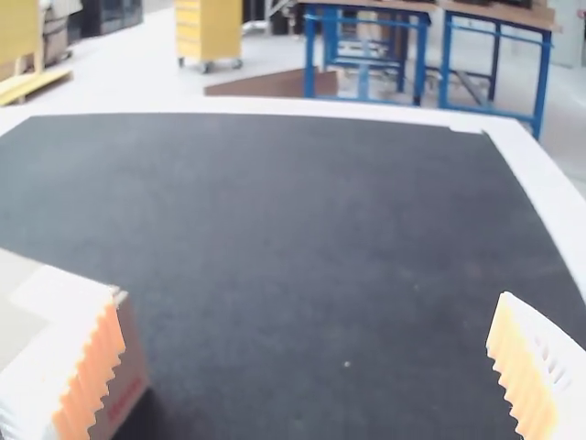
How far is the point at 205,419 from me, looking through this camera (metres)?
0.324
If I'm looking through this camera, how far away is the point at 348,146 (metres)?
0.810
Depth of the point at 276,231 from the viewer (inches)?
22.0
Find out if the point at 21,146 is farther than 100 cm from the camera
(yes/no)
No.
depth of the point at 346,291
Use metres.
0.463
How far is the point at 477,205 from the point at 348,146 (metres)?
0.259
